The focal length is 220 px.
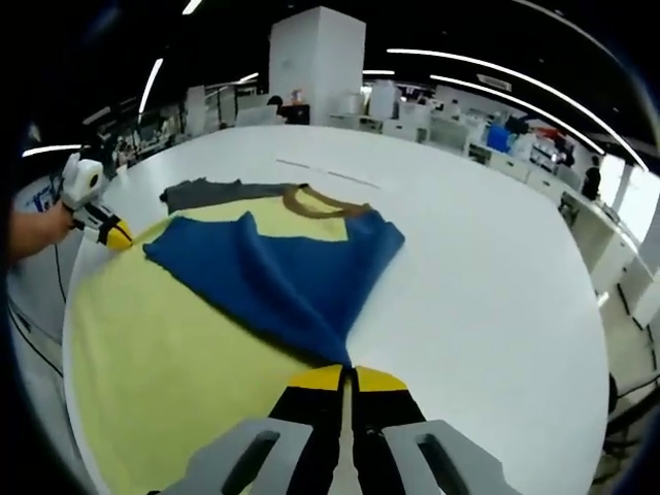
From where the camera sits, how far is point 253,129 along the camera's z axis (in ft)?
3.637

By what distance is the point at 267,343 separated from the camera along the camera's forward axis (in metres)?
0.136

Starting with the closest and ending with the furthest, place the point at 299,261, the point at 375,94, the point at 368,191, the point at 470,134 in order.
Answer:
the point at 299,261 < the point at 368,191 < the point at 470,134 < the point at 375,94

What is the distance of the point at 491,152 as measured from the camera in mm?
1448

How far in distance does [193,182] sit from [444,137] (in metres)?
2.095

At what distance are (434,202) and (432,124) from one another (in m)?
1.970

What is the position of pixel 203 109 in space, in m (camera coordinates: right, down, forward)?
(-3.340, -3.749, 3.542)

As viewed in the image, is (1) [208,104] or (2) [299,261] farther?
(1) [208,104]

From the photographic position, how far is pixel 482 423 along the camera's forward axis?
0.092 meters

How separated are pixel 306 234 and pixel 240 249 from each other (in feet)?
0.238

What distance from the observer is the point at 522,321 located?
152 millimetres

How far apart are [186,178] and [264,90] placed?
10.840 ft

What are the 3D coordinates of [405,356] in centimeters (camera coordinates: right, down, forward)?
(4.5, 6.4, 13.6)

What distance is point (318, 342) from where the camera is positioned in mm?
133

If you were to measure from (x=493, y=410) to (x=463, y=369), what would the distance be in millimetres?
42

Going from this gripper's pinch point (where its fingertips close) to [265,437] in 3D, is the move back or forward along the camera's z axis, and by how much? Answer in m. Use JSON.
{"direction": "back", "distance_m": 0.079}

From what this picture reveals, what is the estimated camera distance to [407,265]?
0.207 m

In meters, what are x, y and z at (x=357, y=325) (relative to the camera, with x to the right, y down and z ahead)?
(0.012, 0.045, 0.156)

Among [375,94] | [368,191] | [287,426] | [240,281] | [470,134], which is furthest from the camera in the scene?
[375,94]

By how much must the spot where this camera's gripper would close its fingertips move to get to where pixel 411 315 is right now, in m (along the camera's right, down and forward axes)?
(0.045, -0.015, 0.036)

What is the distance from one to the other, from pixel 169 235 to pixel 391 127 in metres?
2.302

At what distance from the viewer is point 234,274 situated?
0.598 ft

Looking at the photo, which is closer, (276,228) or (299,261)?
(299,261)

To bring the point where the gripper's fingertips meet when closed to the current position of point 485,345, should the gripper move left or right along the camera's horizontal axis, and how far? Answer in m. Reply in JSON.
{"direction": "right", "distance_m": 0.104}

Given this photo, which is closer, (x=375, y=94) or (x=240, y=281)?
(x=240, y=281)

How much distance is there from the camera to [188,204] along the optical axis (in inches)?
11.92

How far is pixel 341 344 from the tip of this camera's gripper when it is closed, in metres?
0.012
